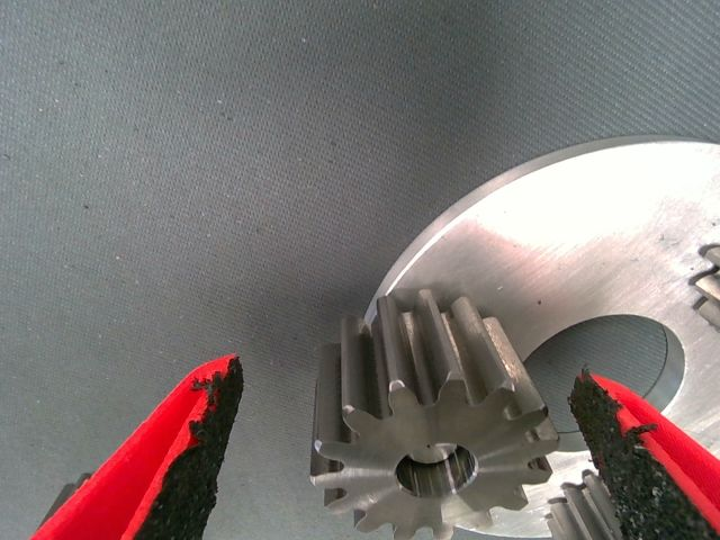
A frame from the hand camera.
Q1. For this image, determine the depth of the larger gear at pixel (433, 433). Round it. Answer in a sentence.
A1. The depth is 0.08 m.

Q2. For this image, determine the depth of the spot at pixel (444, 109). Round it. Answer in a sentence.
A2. The depth is 0.09 m.

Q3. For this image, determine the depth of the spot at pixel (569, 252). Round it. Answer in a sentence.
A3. The depth is 0.10 m.

